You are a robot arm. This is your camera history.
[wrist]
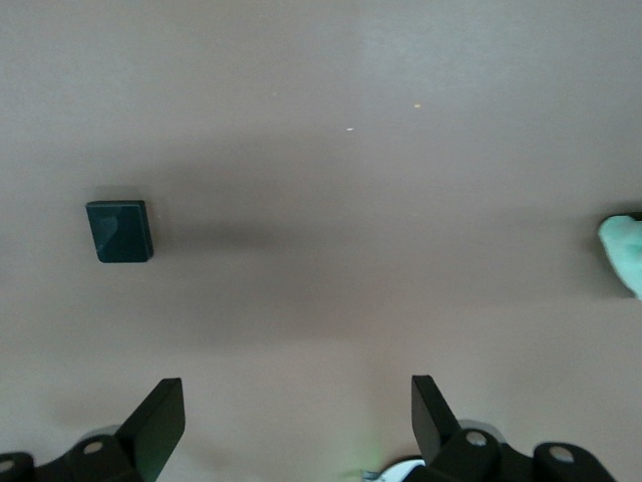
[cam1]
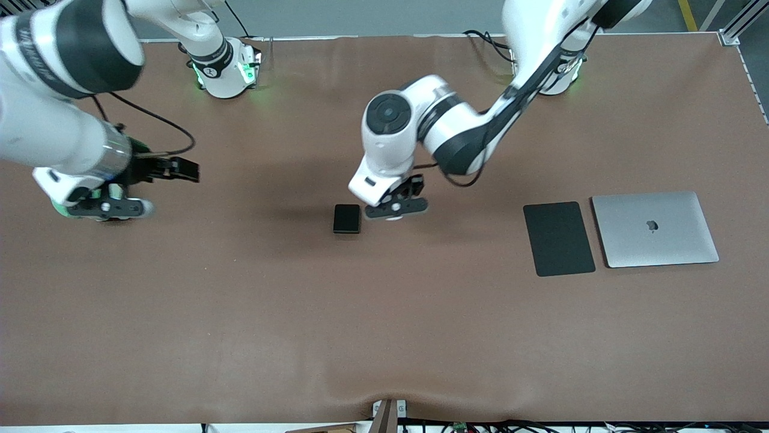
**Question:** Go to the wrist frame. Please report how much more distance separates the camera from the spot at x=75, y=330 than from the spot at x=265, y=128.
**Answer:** 116 mm.

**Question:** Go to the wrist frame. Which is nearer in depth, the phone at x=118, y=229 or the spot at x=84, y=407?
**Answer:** The phone at x=118, y=229.

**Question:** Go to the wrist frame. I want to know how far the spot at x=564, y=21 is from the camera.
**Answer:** 416 mm.

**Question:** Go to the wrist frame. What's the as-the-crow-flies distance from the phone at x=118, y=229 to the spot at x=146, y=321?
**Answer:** 153 mm.

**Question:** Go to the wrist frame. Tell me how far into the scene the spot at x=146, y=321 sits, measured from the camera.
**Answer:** 574 mm.

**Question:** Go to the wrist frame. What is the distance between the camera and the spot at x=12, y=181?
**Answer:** 502 mm.

